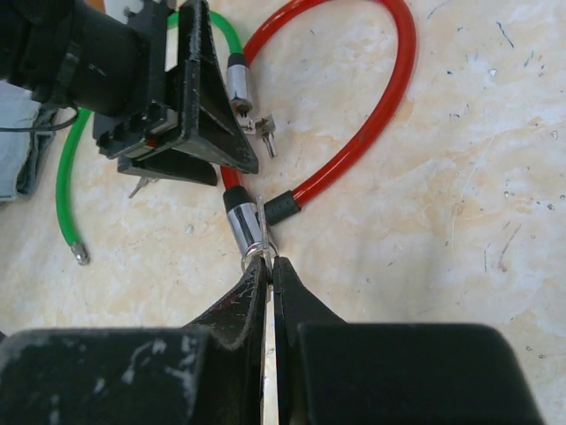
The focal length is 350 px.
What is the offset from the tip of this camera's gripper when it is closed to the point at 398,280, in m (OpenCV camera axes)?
(0.073, 0.019, 0.058)

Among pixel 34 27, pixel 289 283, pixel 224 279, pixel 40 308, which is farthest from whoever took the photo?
pixel 40 308

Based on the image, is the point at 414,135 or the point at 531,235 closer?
the point at 531,235

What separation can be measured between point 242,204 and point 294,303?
17.1 cm

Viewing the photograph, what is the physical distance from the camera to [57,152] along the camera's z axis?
1.564ft

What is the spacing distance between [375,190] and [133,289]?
0.23 m

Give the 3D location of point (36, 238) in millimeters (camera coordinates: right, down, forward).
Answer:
(-310, 29, 432)

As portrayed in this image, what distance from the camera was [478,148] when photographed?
0.21 metres

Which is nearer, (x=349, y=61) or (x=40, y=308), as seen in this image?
(x=349, y=61)

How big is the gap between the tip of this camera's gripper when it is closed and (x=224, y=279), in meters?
0.13

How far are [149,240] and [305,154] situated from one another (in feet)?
0.56

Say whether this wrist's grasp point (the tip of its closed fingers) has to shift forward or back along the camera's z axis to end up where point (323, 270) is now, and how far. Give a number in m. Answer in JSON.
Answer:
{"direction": "forward", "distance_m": 0.084}

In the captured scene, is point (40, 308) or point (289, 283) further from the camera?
point (40, 308)

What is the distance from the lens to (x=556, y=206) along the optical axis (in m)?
0.18

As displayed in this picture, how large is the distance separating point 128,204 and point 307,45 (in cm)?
23.5

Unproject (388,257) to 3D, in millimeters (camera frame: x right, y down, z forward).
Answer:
(66, 26, 215)

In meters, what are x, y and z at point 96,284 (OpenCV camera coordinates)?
(-0.187, 0.069, 0.345)

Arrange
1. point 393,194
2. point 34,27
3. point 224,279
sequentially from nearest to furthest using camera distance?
1. point 34,27
2. point 393,194
3. point 224,279

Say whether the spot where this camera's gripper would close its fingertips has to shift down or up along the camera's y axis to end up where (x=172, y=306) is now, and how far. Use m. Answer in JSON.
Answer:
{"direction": "down", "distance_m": 0.056}

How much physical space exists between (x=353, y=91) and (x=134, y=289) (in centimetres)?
25.5

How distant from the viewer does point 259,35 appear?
1.087 feet

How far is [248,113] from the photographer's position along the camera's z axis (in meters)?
0.31

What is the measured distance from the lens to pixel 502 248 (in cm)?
18.6

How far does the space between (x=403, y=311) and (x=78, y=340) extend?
19.5 cm

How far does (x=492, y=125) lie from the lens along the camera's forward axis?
0.21m

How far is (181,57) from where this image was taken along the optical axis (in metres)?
0.21

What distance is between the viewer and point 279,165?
0.914 ft
